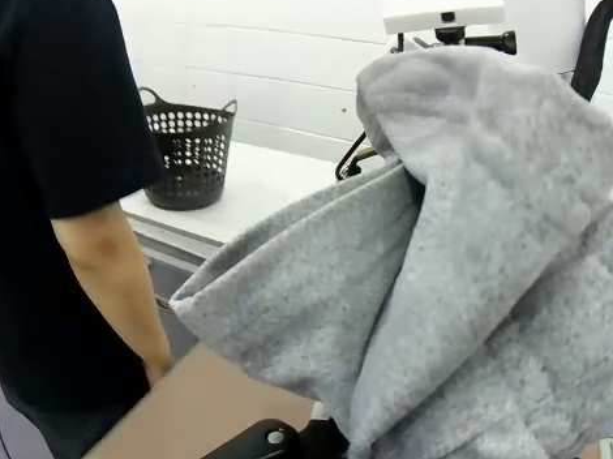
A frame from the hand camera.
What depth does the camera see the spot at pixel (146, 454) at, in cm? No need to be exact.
47 centimeters.
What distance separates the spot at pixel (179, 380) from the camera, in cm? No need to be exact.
58 centimeters.
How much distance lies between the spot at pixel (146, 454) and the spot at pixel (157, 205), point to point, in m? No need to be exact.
0.63 meters.
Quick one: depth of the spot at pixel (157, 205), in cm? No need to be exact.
100 centimeters.
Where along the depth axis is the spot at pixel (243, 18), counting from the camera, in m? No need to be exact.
1.69 meters.
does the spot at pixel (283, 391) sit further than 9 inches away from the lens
Yes.
